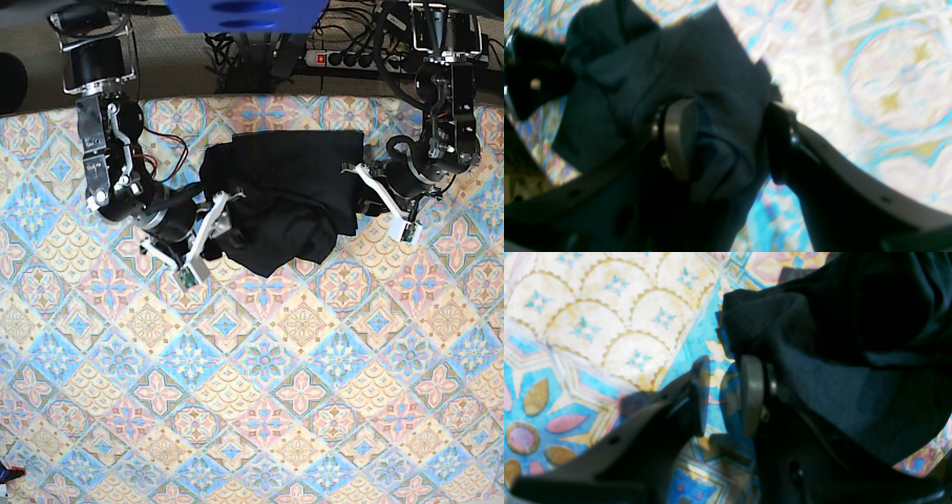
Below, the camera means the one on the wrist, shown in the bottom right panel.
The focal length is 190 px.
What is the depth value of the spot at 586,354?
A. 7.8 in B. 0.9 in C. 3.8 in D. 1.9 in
C. 3.8 in
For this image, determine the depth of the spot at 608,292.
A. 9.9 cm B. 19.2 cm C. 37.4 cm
A. 9.9 cm
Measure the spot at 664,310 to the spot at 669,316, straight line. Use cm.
0.5 cm.
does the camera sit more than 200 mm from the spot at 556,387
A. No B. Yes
A. No
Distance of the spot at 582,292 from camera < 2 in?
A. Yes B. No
B. No
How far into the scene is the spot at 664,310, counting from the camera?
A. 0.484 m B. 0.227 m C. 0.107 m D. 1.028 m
C. 0.107 m
